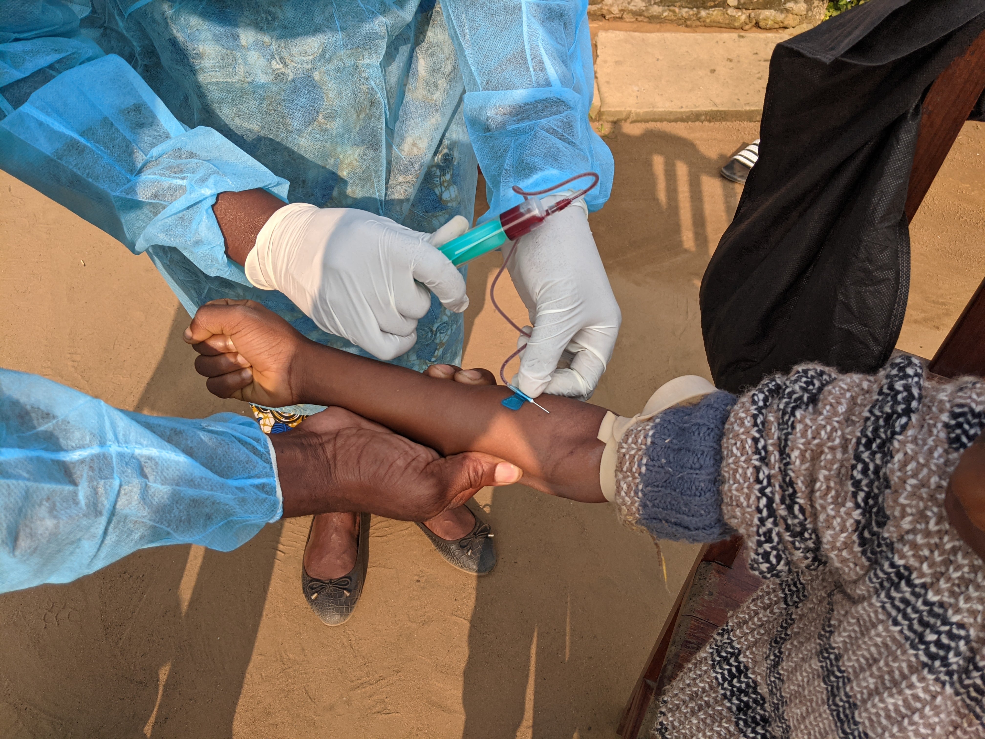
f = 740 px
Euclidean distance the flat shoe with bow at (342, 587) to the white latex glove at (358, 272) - 0.46m
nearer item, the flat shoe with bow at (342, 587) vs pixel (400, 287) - pixel (400, 287)
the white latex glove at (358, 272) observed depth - 0.59m
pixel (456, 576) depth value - 0.93m
